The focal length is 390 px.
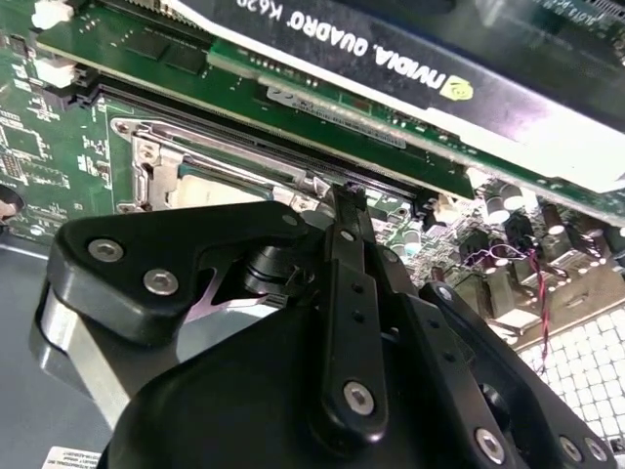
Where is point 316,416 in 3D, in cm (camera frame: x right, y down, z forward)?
(0.1, 2.9, 6.1)

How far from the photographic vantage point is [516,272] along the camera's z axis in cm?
19.3

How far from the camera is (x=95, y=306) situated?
2.71 inches

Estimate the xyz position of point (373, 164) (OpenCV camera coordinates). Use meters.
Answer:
(0.019, -0.020, 0.117)

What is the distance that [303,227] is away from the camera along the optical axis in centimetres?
11.8

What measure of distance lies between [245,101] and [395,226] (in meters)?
0.10

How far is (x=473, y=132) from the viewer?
63mm

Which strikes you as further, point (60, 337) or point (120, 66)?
point (120, 66)

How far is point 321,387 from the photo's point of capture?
6.3 cm

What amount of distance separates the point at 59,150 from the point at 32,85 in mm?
33

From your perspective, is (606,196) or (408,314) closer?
(606,196)

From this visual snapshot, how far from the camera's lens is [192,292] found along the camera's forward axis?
7.6 cm

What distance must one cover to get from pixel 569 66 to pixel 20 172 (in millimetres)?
224

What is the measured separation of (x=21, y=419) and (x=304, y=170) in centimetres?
18.4

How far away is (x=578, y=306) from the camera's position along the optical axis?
0.17 meters

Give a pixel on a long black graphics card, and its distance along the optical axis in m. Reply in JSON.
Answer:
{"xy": [391, 59], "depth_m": 0.055}

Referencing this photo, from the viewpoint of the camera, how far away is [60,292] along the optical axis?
0.07m

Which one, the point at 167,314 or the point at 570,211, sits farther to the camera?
the point at 570,211
